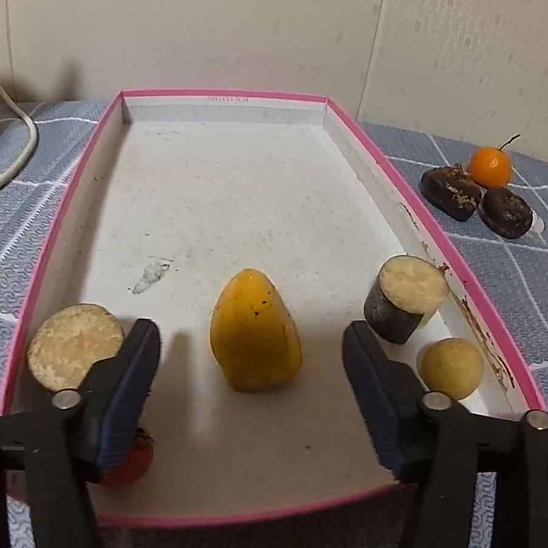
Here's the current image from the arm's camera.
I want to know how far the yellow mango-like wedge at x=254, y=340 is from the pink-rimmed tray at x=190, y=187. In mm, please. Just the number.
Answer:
133
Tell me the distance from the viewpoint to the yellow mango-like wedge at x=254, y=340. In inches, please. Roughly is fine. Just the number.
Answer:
5
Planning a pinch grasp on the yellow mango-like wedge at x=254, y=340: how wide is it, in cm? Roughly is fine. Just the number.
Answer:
3
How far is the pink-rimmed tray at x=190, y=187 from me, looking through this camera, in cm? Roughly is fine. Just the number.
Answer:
23
